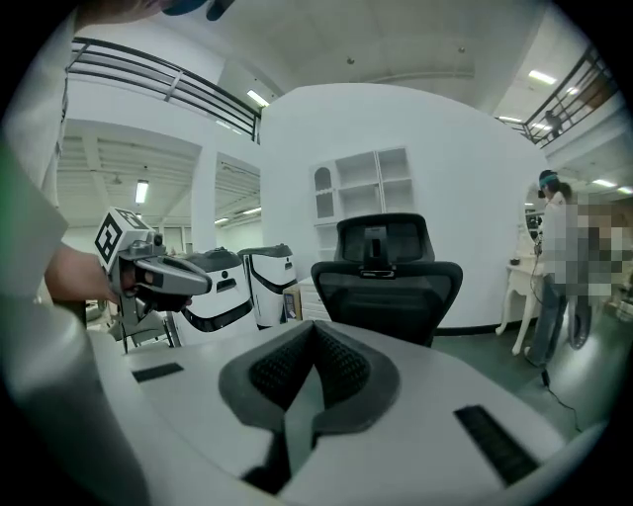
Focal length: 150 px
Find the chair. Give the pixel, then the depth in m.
(385, 278), 0.40 meters
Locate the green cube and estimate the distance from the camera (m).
I don't see the green cube anywhere in the frame.
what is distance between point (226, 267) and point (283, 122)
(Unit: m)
Taking depth into account, point (226, 267) and point (283, 122) are 2.30 meters apart.
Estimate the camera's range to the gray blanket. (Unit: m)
I can't see the gray blanket here.
